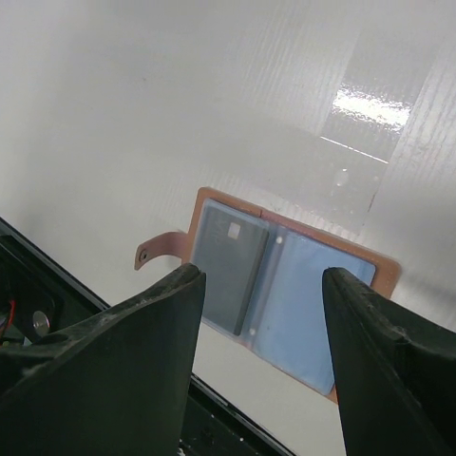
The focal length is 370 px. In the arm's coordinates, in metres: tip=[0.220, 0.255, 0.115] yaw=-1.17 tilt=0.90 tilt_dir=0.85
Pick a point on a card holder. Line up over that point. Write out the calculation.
Card holder: at (263, 260)
Going straight down, the gripper lands at: (343, 242)
Error right in the image ≈ -0.056 m
Error up in the image ≈ -0.017 m
Image right, in the arm's axes = (cos(yaw), sin(yaw)) = (cos(-1.17), sin(-1.17)) = (0.390, -0.921)
Image up, in the arm's axes = (-sin(yaw), cos(yaw)) = (0.921, 0.390)
Move = error right × image right + error up × image up = -0.056 × (0.390, -0.921) + (-0.017) × (0.921, 0.390) = (-0.037, 0.045) m
New position = tip + move = (0.220, 0.255) + (-0.037, 0.045) = (0.183, 0.300) m
Distance to move = √((-0.037)² + 0.045²) = 0.058 m
Lined up to begin with (within 0.02 m)? 0.058 ≥ 0.02, so no
